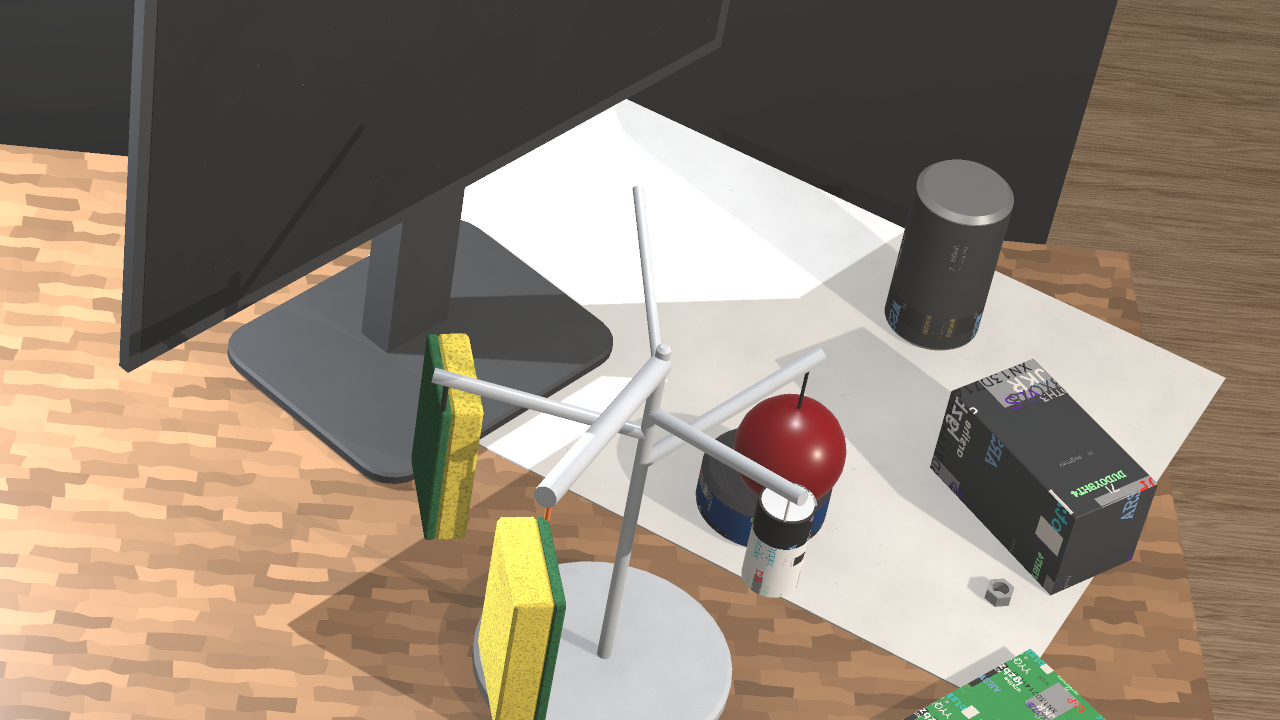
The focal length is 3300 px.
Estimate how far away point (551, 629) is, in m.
1.71
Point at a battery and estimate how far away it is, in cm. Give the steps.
Position in the image: (777, 544)
Edge pixels: (750, 532), (807, 546)
Apparent span = sqrt((807 - 750)^2 + (546 - 532)^2) = 59 px
True span: about 3.2 cm
Depth = focal length * true span / apparent span = 3300 * 3.2 / 59 = 179.0 cm
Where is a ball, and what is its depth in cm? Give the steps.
Position in the image: (793, 442)
Edge pixels: (750, 410), (843, 466)
Apparent span = sqrt((843 - 750)^2 + (466 - 410)^2) = 109 px
True span: about 6.3 cm
Depth = focal length * true span / apparent span = 3300 * 6.3 / 109 = 190.7 cm
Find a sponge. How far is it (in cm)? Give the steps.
Position in the image: (446, 440)
Edge pixels: (434, 537), (460, 334)
Apparent span = sqrt((460 - 434)^2 + (537 - 334)^2) = 205 px
True span: about 12.2 cm
Depth = focal length * true span / apparent span = 3300 * 12.2 / 205 = 196.4 cm
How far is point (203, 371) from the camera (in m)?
2.15
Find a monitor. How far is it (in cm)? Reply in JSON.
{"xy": [357, 159], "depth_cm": 199.2}
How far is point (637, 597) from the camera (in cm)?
203.7
